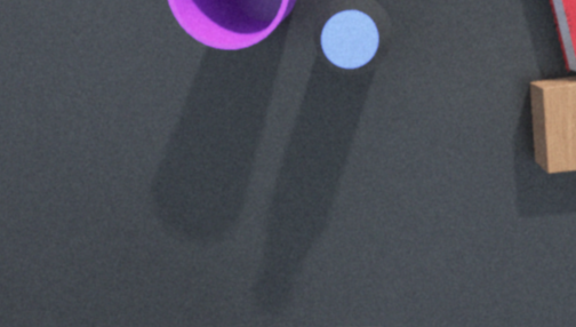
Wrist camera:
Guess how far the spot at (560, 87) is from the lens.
0.365 metres
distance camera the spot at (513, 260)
0.442 metres
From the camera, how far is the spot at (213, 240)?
0.482 metres
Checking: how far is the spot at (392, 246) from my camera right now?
0.456 metres
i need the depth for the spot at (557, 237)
0.430 metres
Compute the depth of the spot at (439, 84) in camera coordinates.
0.408 metres
